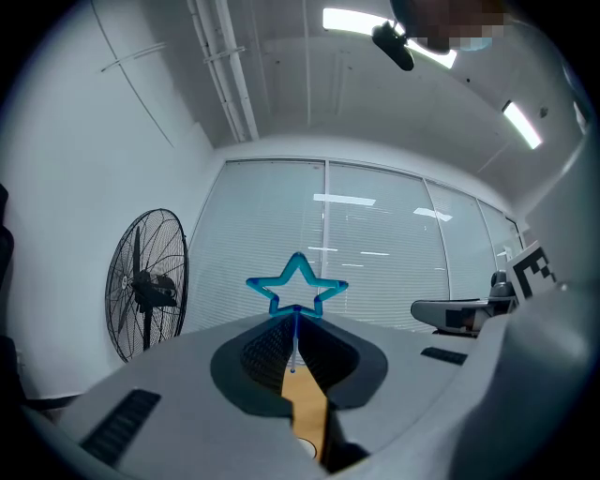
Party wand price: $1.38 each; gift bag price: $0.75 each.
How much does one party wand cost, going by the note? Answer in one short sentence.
One party wand costs $1.38.
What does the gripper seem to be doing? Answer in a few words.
Holding a star-shaped stick
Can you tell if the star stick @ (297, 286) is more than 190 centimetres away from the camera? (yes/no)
no
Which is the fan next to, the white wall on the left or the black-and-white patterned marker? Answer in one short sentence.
The fan is next to the white wall on the left.
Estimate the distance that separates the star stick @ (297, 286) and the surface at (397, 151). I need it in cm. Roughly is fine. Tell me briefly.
Approximately 195 centimetres.
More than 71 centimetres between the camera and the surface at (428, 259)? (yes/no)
yes
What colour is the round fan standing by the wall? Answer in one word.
Black
